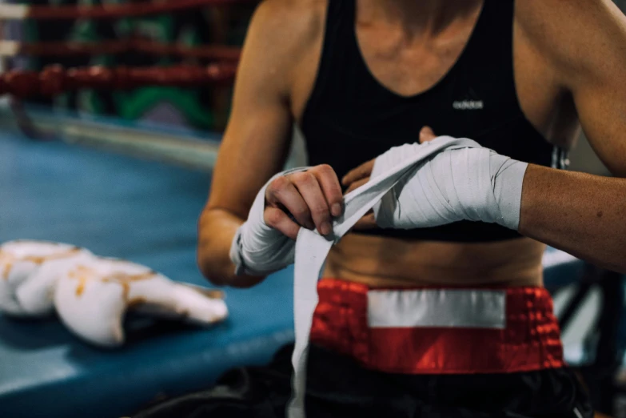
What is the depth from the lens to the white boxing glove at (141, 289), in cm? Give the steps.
Edge pixels: (57, 281), (226, 318)
Actual size across the line of sight ~ 28.8 cm
Apparent size = sqrt((226 - 57)**2 + (318 - 281)**2) = 173 px
Focal length ~ 660 px
Distance from the camera = focal length * actual size / apparent size = 660 * 28.8 / 173 = 109.9 cm
